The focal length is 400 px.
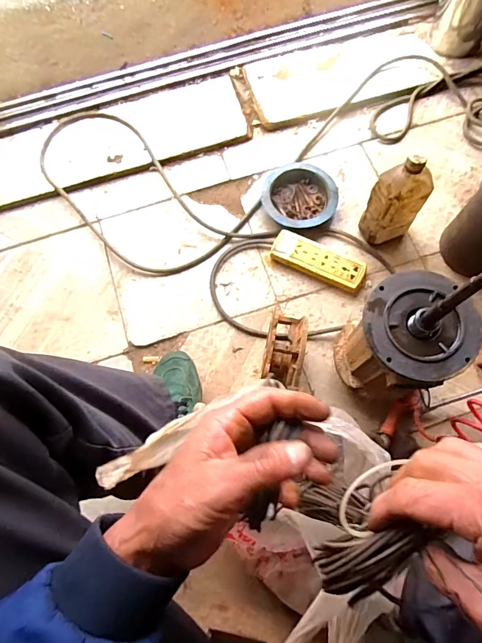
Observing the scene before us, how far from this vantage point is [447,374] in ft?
1.643

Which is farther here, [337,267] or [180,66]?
[180,66]

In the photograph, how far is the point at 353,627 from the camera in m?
0.398

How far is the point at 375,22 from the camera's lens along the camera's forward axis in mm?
1001

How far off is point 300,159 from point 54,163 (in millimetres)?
550

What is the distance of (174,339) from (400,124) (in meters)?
0.701

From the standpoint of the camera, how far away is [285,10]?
102.7 cm

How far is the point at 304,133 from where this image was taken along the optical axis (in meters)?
0.929

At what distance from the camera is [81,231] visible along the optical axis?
860 mm

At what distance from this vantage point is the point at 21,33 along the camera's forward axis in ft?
3.137

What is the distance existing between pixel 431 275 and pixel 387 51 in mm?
735

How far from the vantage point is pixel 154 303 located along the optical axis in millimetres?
815

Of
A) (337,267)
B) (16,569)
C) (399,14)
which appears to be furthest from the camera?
(399,14)

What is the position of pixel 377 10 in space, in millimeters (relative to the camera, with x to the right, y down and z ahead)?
(337, -770, 1001)

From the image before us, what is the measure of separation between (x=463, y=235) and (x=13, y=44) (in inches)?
42.47

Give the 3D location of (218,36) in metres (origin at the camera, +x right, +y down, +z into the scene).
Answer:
(-0.055, -0.707, 1.004)

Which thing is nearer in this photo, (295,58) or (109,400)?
(109,400)

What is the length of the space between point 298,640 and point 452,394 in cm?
50.9

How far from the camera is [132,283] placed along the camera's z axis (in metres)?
0.828

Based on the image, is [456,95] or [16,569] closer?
[16,569]

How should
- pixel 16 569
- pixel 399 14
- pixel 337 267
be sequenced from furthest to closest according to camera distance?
pixel 399 14, pixel 337 267, pixel 16 569

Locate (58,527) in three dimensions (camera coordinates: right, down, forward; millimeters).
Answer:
(-133, 150, 294)

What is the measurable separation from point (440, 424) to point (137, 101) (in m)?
0.963
